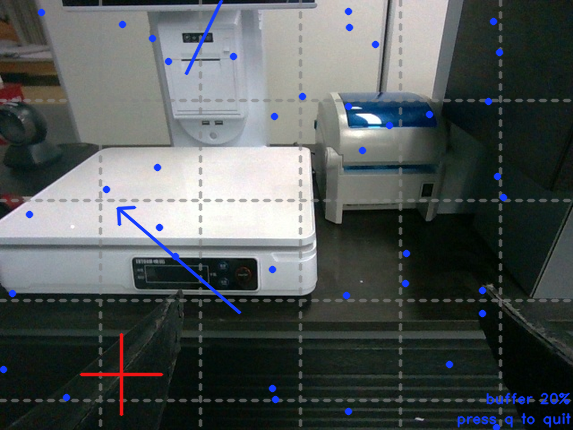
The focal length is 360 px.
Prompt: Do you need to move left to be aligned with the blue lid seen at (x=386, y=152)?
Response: No

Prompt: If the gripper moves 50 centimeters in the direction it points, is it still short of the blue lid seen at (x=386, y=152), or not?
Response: No

